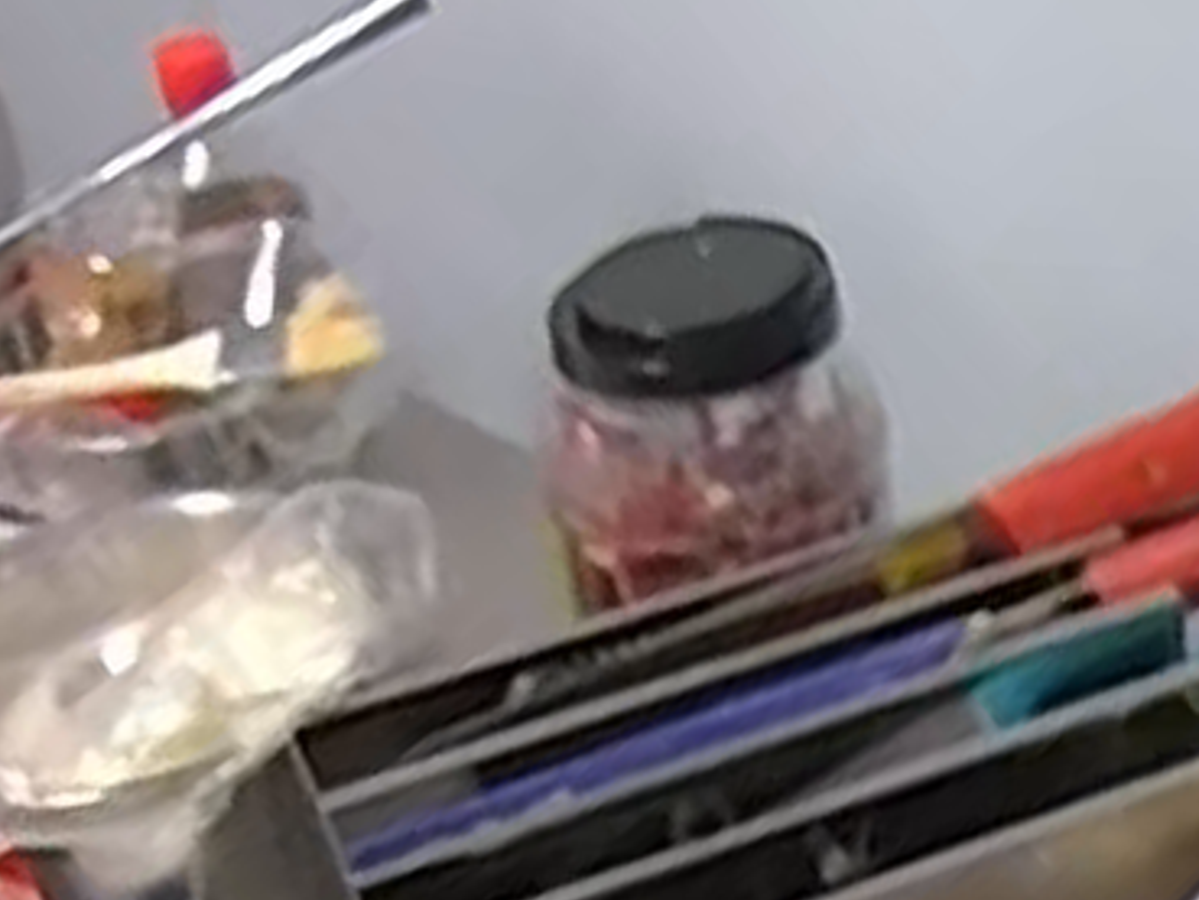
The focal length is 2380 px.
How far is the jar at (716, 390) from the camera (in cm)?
80.6
